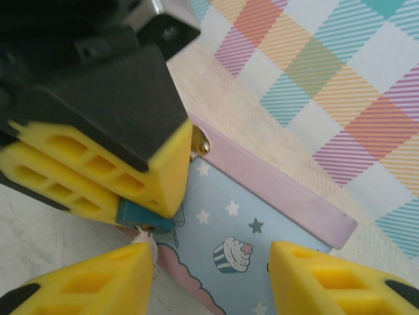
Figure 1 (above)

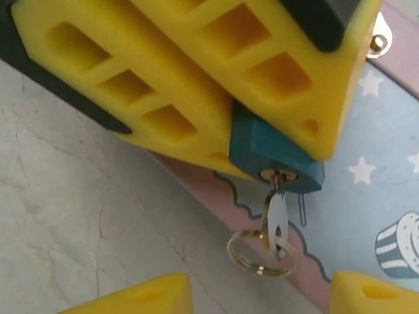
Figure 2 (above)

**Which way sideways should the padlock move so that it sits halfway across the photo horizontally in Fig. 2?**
left

